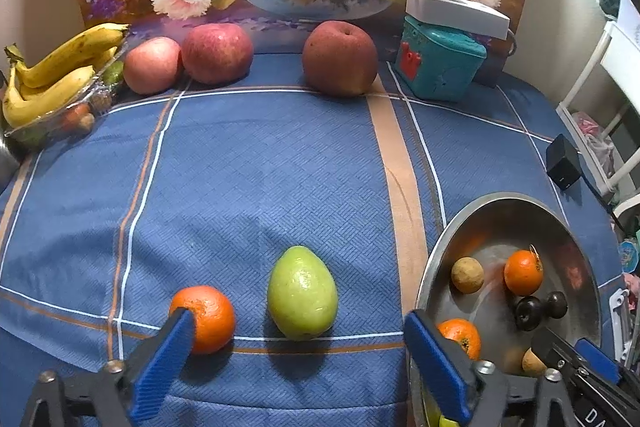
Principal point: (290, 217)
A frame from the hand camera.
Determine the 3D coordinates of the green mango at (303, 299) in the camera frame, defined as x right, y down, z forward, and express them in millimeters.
4, 33, 132
